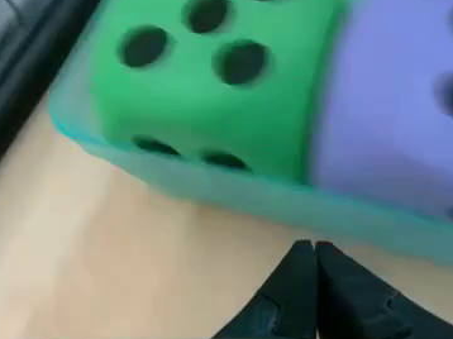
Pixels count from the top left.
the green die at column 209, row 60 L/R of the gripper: left
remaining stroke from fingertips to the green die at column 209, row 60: 0.033 meters
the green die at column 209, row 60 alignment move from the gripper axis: 0.030 meters to the left, then 0.048 meters up
